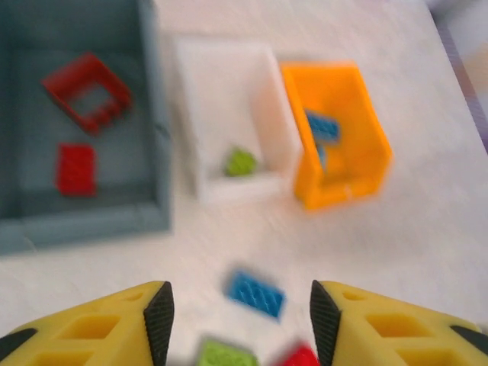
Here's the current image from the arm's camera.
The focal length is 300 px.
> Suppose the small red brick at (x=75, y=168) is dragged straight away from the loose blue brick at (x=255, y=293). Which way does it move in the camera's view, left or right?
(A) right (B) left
(B) left
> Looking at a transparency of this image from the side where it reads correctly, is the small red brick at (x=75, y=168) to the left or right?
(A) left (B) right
(A) left
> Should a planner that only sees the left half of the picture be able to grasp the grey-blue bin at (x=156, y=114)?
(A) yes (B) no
(A) yes
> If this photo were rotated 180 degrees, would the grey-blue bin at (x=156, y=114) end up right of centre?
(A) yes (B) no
(A) yes
